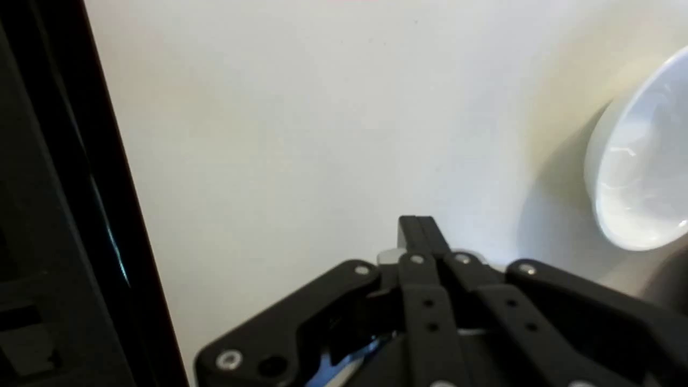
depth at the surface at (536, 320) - 90 millimeters.
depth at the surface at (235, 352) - 87 millimeters.
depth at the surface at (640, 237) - 269 millimeters.
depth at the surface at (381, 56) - 198 millimeters.
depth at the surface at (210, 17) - 169 millimeters.
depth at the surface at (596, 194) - 237 millimeters.
